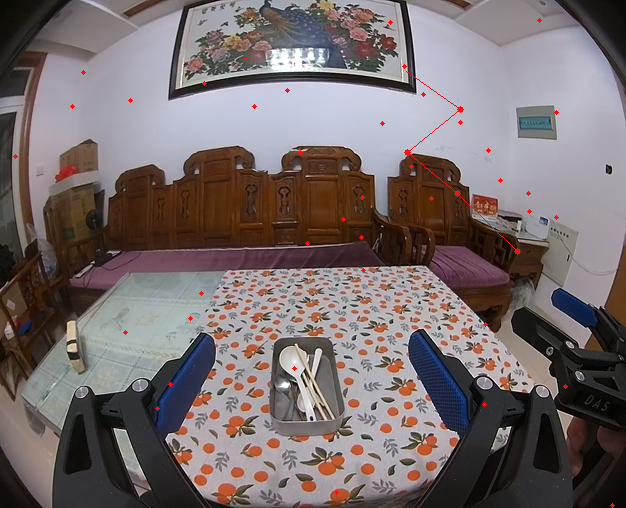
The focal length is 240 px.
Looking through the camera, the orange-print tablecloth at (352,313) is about 0.673 meters away.
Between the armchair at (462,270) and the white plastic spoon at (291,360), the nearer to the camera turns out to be the white plastic spoon.
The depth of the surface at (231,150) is 1.416 meters.
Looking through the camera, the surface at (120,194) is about 1.422 meters away.
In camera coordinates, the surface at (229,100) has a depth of 1.301 meters.
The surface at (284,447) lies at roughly 0.308 meters from the camera.
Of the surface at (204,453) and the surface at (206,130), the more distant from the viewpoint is the surface at (206,130).
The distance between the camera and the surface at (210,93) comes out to 1.262 meters.
